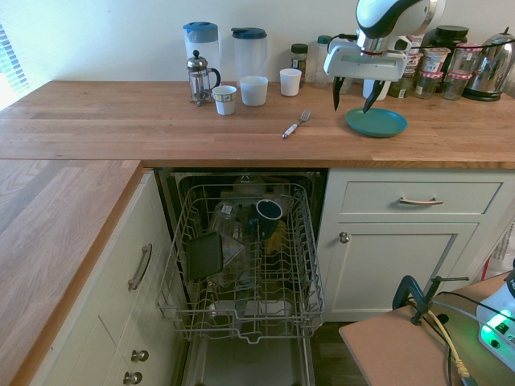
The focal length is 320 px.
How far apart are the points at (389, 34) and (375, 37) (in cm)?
2.6
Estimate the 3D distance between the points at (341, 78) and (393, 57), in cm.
12.7
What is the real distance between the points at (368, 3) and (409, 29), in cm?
10.1
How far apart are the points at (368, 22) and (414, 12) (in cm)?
8.2
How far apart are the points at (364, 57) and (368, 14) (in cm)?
18.6
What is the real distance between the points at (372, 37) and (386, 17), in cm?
5.2
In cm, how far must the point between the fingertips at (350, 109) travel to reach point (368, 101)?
5.2
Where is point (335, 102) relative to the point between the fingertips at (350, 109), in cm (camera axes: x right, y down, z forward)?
-4.8, -1.4, -2.2
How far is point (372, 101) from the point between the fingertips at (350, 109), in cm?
5.9
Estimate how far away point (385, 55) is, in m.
0.769
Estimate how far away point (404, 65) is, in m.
0.786
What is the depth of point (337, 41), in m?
0.762
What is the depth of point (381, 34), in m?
0.612
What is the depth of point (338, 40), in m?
0.761
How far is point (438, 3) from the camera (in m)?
0.611
